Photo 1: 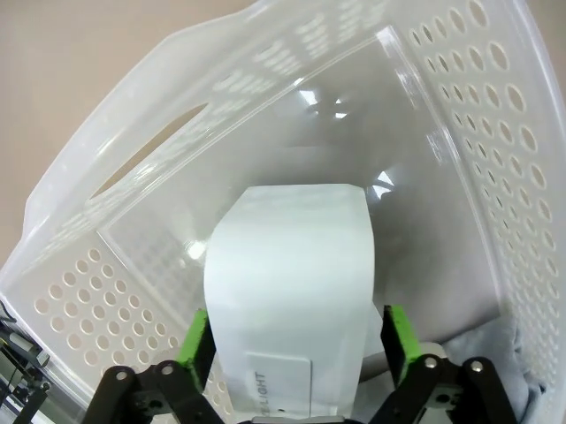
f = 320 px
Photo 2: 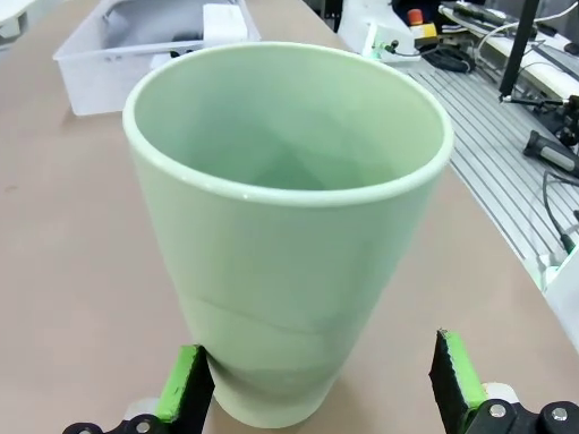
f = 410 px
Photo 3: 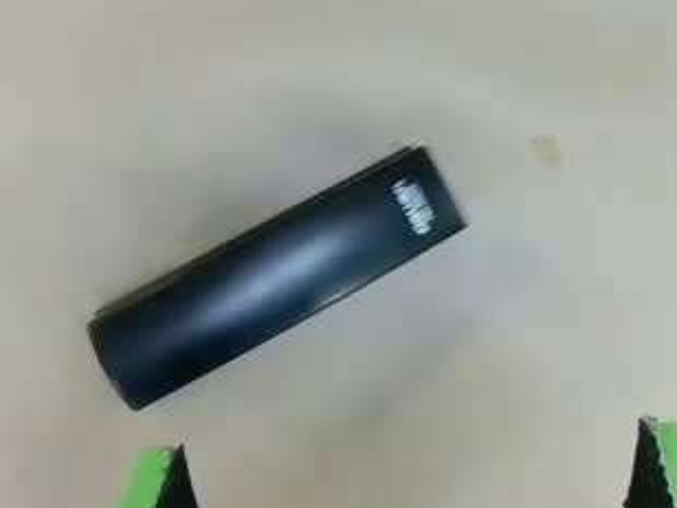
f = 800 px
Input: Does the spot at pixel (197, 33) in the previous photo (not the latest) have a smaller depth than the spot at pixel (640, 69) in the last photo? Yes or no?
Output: no
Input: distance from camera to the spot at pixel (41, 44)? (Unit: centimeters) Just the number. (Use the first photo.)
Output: 13
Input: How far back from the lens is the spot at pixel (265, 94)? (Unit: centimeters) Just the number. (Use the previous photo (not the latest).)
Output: 13
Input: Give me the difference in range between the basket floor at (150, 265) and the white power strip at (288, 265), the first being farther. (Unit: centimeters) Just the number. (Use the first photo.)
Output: 9
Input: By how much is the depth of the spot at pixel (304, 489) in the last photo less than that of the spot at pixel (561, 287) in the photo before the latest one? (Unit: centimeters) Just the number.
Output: 12
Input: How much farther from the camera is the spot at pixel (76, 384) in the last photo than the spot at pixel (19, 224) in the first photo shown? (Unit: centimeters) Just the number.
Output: 7
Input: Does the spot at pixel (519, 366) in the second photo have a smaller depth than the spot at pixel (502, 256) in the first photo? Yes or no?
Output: no
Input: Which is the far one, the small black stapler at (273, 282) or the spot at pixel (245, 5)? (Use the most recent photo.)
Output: spot at pixel (245, 5)
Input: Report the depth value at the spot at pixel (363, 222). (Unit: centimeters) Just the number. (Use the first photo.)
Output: 9
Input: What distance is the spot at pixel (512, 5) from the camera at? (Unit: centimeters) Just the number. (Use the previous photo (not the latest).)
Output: 289
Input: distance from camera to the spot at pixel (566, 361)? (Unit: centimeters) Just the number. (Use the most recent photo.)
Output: 27
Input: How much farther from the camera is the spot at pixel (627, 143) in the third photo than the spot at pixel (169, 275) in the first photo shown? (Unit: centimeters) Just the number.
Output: 9
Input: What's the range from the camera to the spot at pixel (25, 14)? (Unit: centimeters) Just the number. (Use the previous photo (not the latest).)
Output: 92
